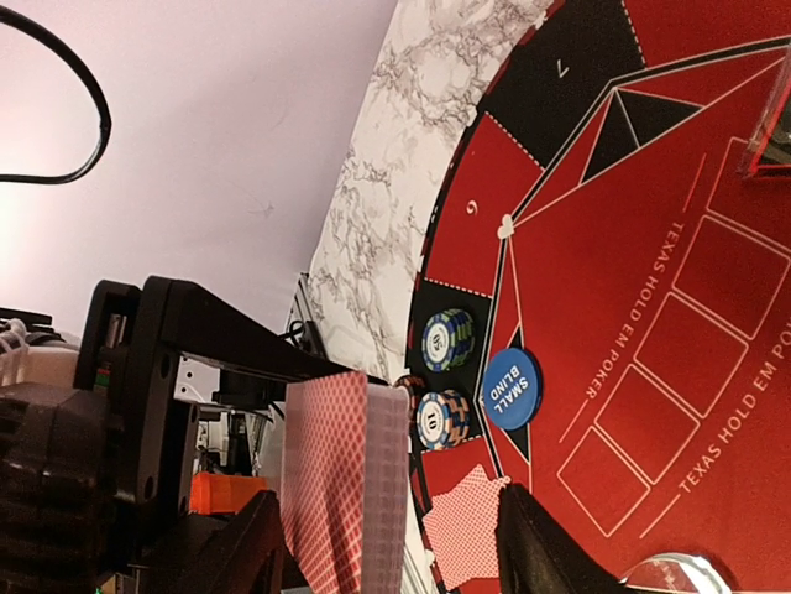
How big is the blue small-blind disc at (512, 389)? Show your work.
Real size ≈ 4.9 cm
Edge pixels: (512, 348), (512, 431)
Size in pixels = 431 - 348 = 83 px
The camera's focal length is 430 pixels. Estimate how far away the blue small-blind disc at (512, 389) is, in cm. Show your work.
Depth = focal length × real size / size in pixels = 430 × 4.9 / 83 = 25.4 cm
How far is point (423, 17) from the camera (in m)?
0.420
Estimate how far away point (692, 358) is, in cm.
14.4
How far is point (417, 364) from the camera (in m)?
0.341
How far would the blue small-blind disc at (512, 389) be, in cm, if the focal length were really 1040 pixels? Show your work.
Depth = focal length × real size / size in pixels = 1040 × 4.9 / 83 = 61.4 cm
